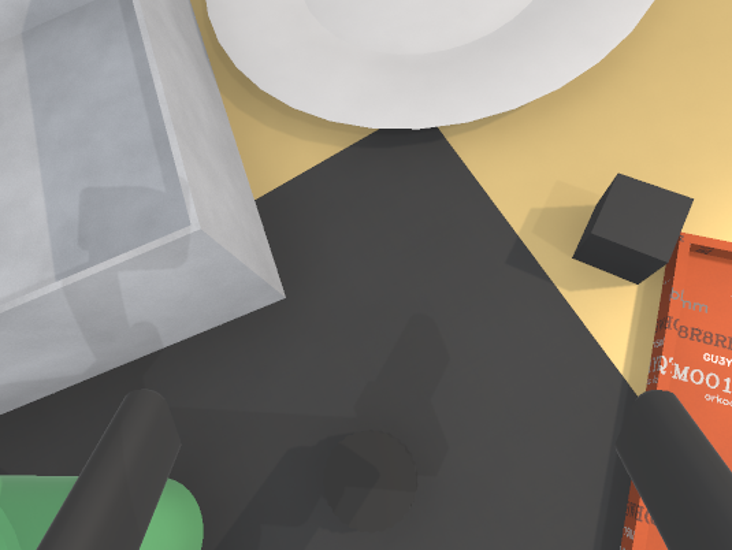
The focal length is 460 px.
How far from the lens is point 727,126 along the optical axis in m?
0.22

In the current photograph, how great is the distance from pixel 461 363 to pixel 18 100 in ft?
1.03

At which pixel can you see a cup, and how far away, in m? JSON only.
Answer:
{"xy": [23, 519], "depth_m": 0.115}

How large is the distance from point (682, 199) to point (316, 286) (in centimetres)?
15.7

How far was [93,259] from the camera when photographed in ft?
0.81

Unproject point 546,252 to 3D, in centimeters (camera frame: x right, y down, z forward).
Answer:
(8.3, -1.0, 21.3)

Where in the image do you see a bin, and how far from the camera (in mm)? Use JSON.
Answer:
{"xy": [73, 178], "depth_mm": 266}

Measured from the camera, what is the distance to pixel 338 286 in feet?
0.73

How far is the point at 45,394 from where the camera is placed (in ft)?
0.75

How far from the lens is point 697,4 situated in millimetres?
240

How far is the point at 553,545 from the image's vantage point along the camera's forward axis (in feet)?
0.58

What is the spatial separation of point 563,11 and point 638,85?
5.4 centimetres

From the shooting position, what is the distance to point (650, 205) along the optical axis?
7.17 inches

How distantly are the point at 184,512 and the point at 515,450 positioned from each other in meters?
0.14

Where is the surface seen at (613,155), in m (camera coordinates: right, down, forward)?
(0.118, -0.057, 0.222)

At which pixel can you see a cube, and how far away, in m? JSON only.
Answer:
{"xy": [632, 229], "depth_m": 0.181}

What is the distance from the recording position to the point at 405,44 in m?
0.26
